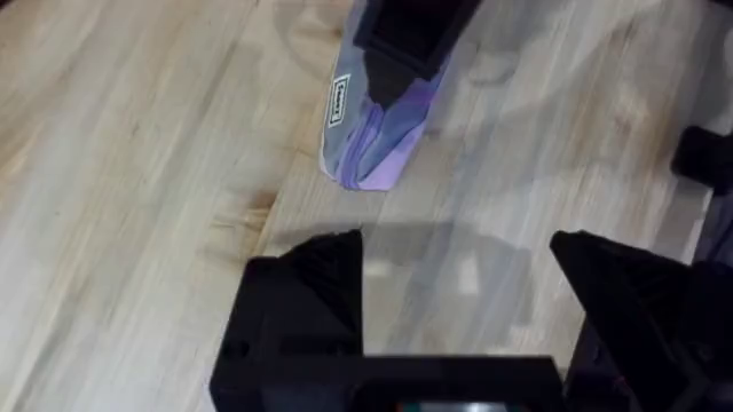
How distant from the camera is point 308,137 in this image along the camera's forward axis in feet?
1.246

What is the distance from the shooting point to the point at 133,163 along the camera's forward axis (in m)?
0.379

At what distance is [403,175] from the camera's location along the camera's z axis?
1.228ft

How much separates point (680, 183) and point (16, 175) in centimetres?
59.8

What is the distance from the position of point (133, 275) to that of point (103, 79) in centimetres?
18.6

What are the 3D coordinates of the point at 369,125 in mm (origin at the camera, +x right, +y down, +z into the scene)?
(4, -59, 290)

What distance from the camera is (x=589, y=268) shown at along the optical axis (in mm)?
173

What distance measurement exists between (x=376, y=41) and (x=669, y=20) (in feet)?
1.212

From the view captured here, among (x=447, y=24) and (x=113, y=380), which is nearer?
(x=447, y=24)

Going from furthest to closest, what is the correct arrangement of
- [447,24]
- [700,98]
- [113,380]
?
1. [700,98]
2. [113,380]
3. [447,24]

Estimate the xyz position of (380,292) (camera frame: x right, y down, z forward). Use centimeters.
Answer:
(1.5, 7.1, 36.2)

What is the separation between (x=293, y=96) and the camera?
1.263 feet

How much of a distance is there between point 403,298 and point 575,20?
0.994 feet

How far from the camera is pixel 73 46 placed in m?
0.395

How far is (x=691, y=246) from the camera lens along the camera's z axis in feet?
1.191

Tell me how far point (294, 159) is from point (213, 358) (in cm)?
18.6

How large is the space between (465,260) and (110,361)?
12.51 inches

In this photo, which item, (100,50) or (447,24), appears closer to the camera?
(447,24)

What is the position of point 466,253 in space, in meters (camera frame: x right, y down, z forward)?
(0.091, 0.038, 0.365)

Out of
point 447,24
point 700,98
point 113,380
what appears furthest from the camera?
point 700,98

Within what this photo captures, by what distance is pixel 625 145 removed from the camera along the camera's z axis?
0.374 metres

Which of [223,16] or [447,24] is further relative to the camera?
[223,16]

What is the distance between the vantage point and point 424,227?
1.209ft
